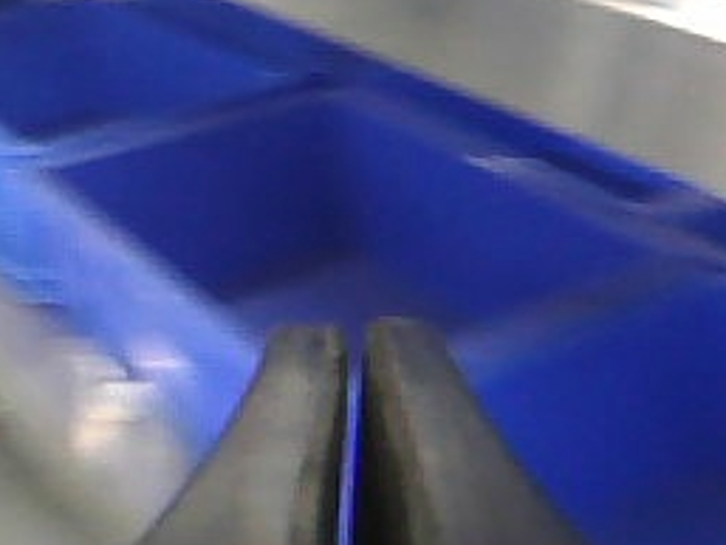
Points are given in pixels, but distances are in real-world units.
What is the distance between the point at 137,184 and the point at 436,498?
120.1 centimetres

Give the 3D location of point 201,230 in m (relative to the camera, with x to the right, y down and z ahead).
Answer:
(-0.153, -0.040, 1.329)

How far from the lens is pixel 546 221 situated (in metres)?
1.174

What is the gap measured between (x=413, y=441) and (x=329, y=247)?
132.0 cm

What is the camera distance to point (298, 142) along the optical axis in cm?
134.4

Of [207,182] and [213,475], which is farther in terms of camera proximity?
[207,182]

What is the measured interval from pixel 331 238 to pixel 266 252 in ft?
0.248

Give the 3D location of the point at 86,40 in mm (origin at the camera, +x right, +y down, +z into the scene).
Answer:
(-334, -278, 1660)

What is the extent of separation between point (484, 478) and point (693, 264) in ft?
3.250

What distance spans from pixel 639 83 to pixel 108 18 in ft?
3.873

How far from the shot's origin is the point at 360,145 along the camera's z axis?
134.9 cm

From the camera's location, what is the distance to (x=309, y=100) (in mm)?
1348

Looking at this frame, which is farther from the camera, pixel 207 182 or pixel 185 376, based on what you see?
pixel 207 182

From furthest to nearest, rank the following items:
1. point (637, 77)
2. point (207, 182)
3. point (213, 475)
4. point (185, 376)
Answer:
1. point (207, 182)
2. point (185, 376)
3. point (637, 77)
4. point (213, 475)

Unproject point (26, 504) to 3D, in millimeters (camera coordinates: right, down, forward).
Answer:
(-473, 321, 2035)

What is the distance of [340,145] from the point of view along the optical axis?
1.363 m

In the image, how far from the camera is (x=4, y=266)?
133.2cm

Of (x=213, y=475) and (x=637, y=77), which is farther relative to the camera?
(x=637, y=77)

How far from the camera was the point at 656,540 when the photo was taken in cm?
109.0

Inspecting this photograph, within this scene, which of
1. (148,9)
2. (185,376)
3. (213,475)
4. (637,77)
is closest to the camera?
(213,475)

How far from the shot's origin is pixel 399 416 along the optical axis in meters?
0.100

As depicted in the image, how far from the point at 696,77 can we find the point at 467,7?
0.136m

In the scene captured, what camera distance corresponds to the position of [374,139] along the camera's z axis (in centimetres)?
133.1
